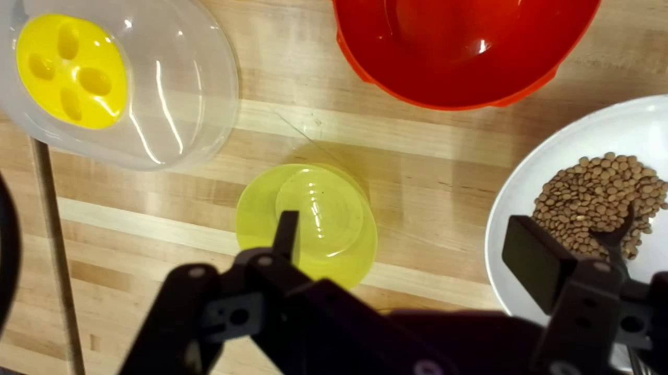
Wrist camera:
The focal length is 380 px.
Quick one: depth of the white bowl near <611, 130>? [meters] About 0.250 m
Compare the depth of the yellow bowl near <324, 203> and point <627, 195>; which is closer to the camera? Point <627, 195>
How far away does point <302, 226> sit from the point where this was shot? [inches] About 14.1 in
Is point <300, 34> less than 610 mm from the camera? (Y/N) Y
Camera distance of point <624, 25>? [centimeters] About 25.3 cm
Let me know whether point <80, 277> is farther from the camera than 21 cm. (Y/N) Y
